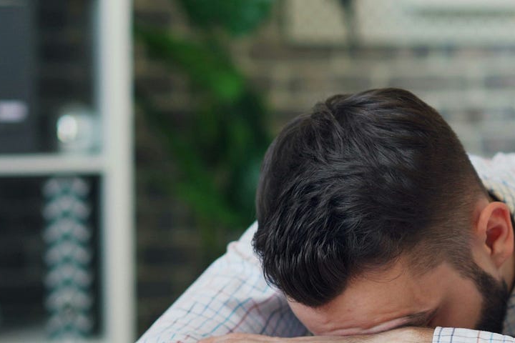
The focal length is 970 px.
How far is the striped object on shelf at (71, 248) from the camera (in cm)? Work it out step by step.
Endpoints: (65, 176), (69, 340)
Physical size ≈ 37.6 cm
Size in pixels = √((69 - 65)² + (340 - 176)²) = 164 px
Distance from the camera = focal length × physical size / size in pixels = 970 × 37.6 / 164 = 222.4 cm
